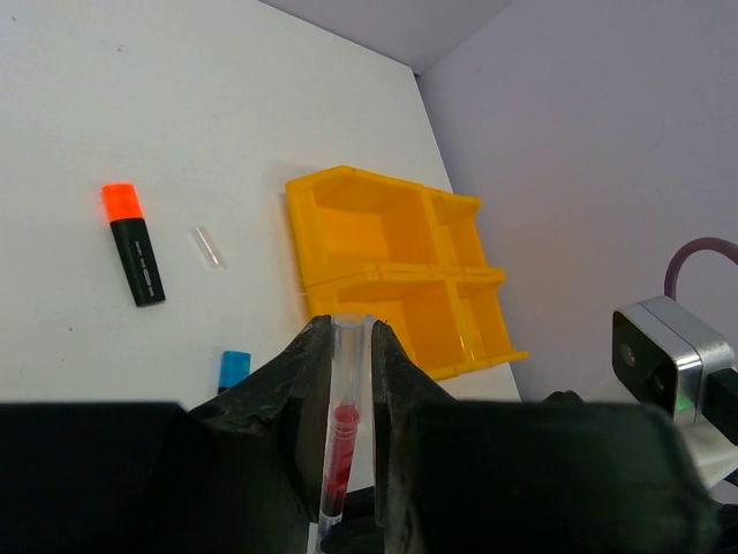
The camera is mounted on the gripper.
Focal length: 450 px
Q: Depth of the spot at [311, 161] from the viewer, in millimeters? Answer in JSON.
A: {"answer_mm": 570}
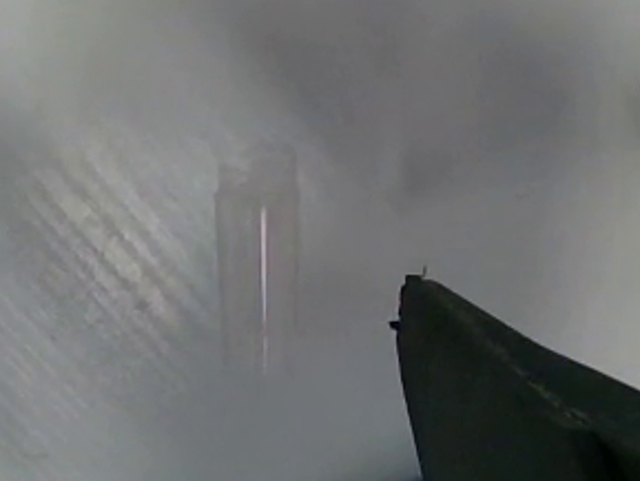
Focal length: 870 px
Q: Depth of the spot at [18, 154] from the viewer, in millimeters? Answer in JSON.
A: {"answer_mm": 156}
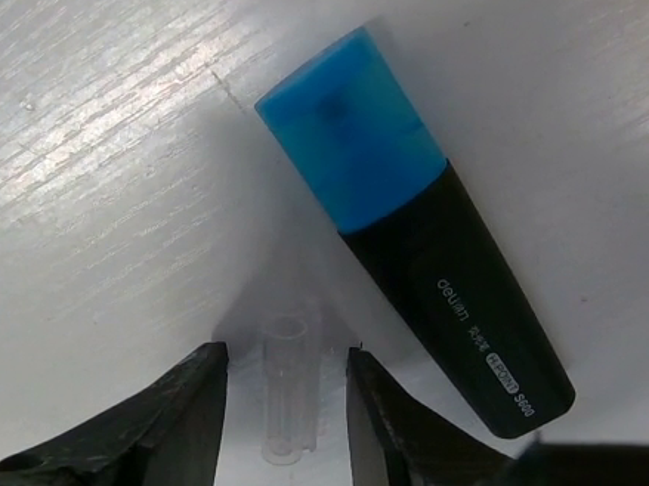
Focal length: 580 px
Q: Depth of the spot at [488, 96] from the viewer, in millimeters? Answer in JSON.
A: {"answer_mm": 128}
